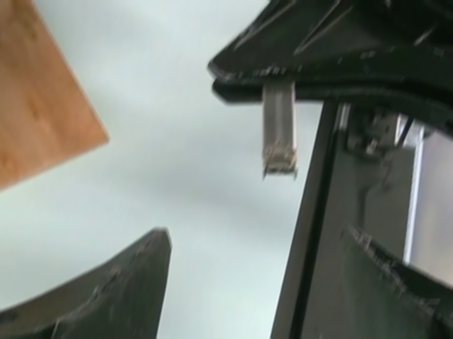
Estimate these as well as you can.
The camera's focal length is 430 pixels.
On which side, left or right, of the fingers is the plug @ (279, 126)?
right
